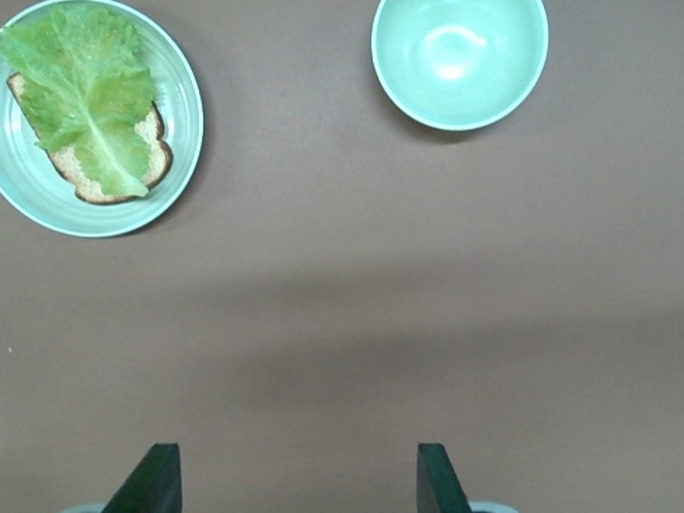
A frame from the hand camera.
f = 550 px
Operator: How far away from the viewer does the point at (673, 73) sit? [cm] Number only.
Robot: 47.1
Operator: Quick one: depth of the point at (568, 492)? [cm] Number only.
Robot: 52.4
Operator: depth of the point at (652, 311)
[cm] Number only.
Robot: 50.0
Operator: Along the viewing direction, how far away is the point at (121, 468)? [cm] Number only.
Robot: 52.3
